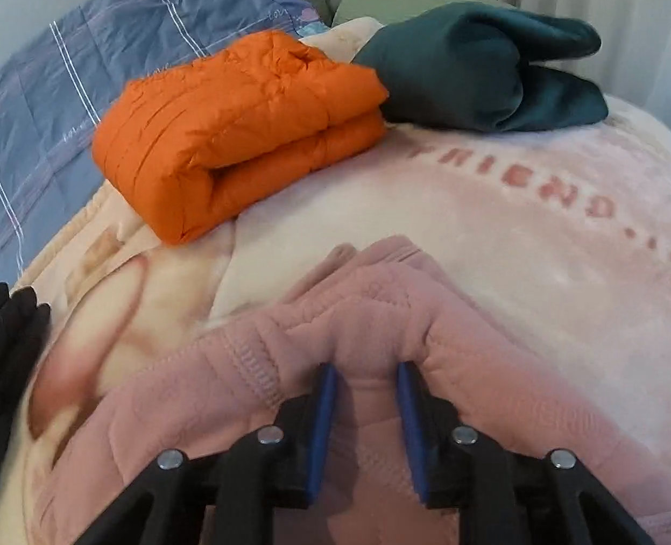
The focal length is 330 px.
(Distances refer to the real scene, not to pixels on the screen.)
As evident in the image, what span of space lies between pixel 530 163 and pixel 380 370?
218mm

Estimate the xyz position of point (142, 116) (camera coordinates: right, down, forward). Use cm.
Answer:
(-18.7, -15.1, 25.5)

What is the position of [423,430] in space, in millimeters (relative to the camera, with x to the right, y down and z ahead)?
(23, 42, 79)

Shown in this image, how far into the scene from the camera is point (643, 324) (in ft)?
0.45

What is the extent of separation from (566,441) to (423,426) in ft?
0.16

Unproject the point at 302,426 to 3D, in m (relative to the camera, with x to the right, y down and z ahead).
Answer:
(-0.009, 0.041, 0.083)

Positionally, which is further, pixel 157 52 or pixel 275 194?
pixel 157 52

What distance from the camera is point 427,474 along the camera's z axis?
0.07 meters

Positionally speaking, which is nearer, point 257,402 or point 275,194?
point 257,402

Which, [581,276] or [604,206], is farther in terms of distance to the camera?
[604,206]

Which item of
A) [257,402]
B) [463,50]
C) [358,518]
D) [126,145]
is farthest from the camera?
[126,145]

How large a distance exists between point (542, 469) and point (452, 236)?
0.16 metres

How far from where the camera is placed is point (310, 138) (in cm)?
25.1

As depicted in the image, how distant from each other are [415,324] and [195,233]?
181 millimetres

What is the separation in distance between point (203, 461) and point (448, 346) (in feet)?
0.29

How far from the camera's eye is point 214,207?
23.2 centimetres

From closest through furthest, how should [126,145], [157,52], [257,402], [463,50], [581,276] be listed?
[257,402]
[581,276]
[463,50]
[126,145]
[157,52]

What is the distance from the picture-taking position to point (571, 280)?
165 millimetres

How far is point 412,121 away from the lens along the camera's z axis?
31.7 cm

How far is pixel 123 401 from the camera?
11.6 centimetres

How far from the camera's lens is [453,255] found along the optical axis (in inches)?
7.50

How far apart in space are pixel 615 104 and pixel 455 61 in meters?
0.32

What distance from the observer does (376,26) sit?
1.733ft
